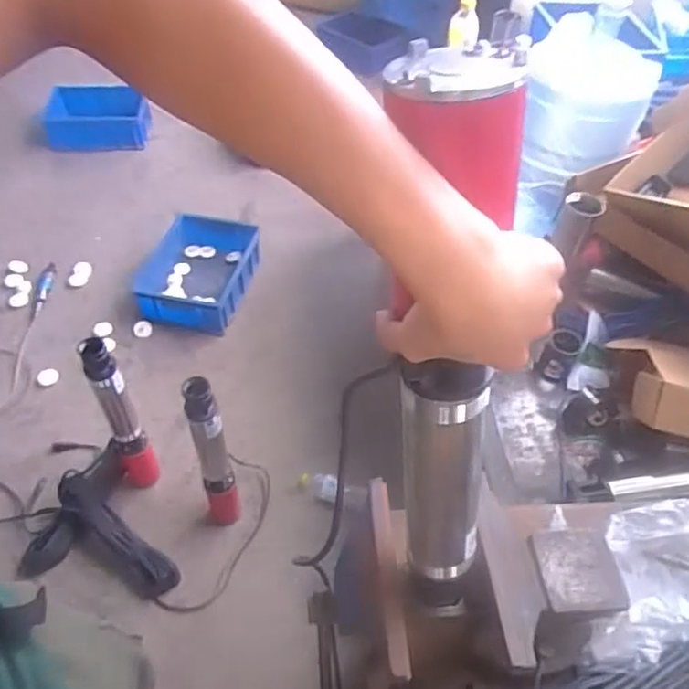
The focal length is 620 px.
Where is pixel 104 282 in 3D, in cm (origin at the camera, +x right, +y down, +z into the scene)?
(-86.6, -22.3, 223.8)

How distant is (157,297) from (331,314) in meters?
0.568

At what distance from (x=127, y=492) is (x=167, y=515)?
5.32 inches

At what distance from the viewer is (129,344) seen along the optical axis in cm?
200.0

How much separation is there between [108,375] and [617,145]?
118.1 cm

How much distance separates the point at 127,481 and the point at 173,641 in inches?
17.86

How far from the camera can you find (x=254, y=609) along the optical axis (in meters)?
1.491

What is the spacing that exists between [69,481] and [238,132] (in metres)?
1.499

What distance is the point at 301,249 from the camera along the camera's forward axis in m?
2.336

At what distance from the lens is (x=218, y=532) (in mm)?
1611

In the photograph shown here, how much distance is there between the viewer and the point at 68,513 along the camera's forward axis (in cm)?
154.8

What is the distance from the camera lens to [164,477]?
67.51 inches

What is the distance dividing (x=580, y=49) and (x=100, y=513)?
1.504 metres

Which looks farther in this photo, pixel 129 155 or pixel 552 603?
pixel 129 155

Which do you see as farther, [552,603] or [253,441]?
[253,441]

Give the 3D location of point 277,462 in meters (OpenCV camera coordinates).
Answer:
(-0.187, 0.330, 1.730)

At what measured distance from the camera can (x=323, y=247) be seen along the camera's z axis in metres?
2.318

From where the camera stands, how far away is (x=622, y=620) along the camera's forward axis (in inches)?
27.62

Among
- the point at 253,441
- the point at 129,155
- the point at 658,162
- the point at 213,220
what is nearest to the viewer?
the point at 658,162

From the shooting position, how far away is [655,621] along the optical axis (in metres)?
0.697

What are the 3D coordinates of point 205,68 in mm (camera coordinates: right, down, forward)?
(-65, -129, 290)

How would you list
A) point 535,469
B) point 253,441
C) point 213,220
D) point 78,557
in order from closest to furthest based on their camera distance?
point 535,469 < point 78,557 < point 253,441 < point 213,220
